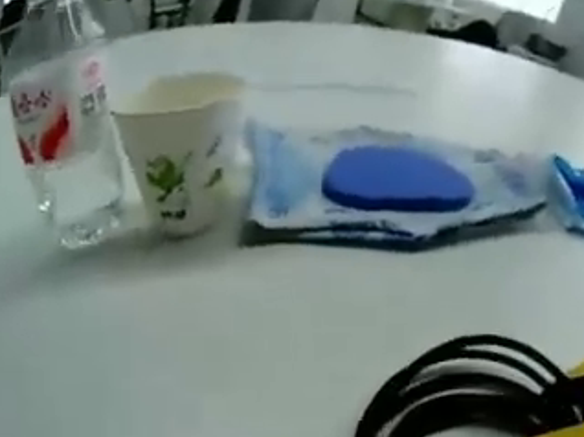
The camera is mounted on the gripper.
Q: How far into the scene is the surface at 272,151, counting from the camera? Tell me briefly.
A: The camera is separated from the surface at 272,151 by 0.268 metres.
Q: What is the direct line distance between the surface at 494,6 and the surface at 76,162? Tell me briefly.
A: From the surface at 494,6 to the surface at 76,162 it is 3.998 metres.
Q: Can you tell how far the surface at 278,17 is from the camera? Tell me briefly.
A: The surface at 278,17 appears at a camera distance of 1.713 metres.
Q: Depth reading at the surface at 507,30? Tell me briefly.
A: Seen from the camera, the surface at 507,30 lies at a depth of 2.270 metres.
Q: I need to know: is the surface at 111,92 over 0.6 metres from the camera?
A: no
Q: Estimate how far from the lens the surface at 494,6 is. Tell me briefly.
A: The surface at 494,6 lies at roughly 3.014 metres from the camera.
